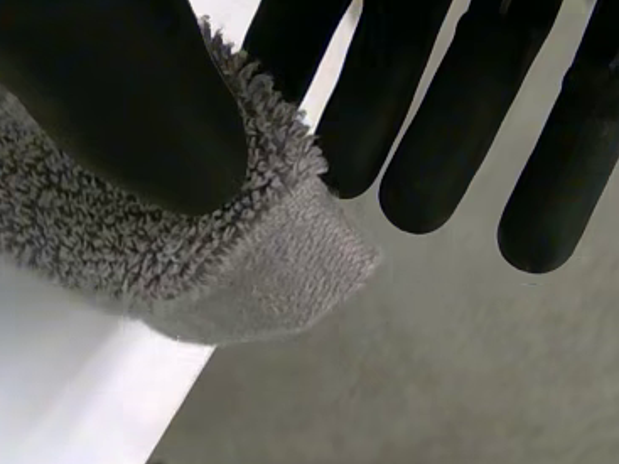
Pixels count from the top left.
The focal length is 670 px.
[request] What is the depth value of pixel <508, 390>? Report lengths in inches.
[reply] Pixel <508, 390> is at a depth of 32.7 inches.
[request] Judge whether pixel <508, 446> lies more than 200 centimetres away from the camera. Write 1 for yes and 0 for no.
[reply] 0
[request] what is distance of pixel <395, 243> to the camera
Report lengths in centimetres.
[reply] The distance from the camera to pixel <395, 243> is 76.5 centimetres.
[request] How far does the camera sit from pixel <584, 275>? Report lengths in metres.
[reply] Looking through the camera, pixel <584, 275> is about 0.713 metres away.
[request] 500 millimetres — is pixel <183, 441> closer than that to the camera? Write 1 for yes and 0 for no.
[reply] 0
